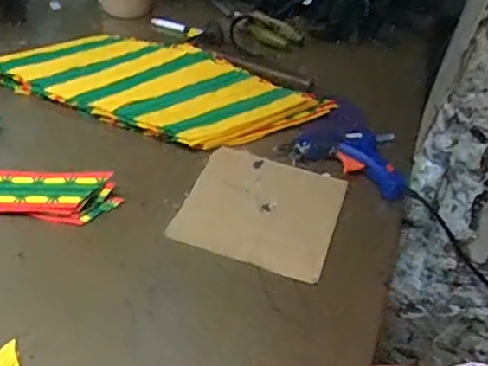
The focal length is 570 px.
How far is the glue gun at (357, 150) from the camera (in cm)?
66.9
